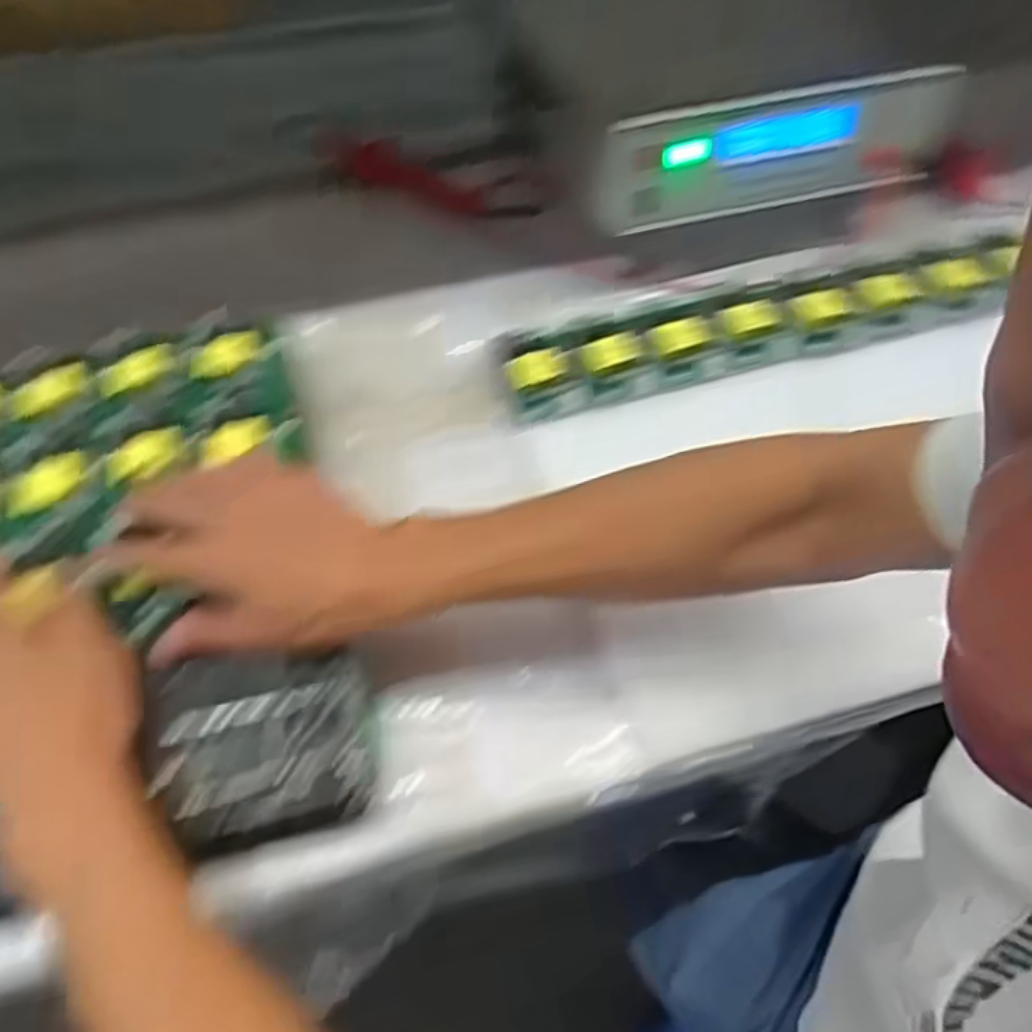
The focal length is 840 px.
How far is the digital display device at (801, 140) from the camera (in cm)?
65.6
